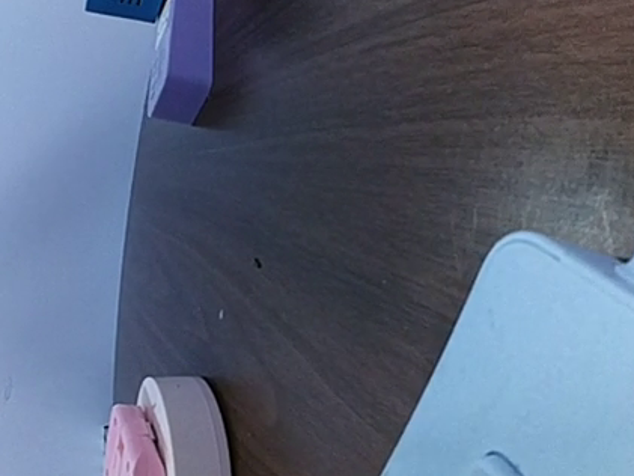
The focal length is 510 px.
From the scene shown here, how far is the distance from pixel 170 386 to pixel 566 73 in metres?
0.223

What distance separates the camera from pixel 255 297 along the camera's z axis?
21.4 cm

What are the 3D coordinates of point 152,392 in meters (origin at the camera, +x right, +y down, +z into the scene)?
(-0.084, 0.078, 0.243)

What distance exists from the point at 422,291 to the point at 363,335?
27 millimetres

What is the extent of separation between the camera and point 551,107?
3.73 inches

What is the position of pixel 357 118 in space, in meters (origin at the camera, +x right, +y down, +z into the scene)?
(0.013, -0.038, 0.158)

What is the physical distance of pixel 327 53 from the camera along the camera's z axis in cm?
18.0

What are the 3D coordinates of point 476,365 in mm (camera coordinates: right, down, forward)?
(23, 19, 71)

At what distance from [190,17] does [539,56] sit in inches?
11.29

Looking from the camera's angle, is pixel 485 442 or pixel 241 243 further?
pixel 241 243

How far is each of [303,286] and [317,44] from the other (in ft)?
0.304

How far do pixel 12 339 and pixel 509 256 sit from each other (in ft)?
2.163

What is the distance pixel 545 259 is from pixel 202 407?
20.4 cm

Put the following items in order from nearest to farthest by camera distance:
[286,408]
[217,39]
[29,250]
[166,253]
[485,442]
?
[485,442], [286,408], [217,39], [166,253], [29,250]

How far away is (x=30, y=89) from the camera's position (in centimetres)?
54.4

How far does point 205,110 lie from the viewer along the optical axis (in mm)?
317

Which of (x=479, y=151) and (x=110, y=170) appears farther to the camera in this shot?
(x=110, y=170)

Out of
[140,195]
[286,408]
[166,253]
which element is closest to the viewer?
[286,408]

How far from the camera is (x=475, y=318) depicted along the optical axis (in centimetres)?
7.3

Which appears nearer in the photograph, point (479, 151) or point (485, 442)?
point (485, 442)

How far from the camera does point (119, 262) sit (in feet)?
2.028

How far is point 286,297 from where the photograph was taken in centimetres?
18.8

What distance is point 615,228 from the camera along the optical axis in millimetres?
80
